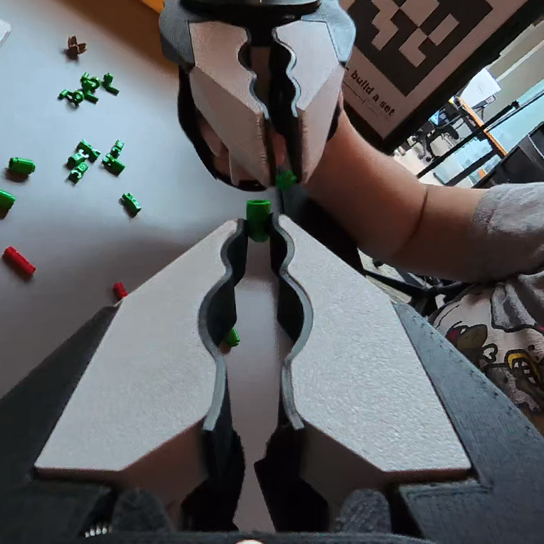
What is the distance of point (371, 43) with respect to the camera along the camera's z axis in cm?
65.4

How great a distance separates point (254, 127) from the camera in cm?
15.4

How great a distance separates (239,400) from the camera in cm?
25.2

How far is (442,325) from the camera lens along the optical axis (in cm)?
41.1

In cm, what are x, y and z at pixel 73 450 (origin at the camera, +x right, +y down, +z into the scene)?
(-3.0, 2.7, 6.7)

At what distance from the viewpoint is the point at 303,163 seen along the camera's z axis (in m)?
0.152

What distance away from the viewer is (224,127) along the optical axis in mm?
163

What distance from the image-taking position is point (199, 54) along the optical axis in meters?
0.180

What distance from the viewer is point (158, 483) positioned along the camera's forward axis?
6.8 centimetres

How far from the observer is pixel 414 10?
616 mm
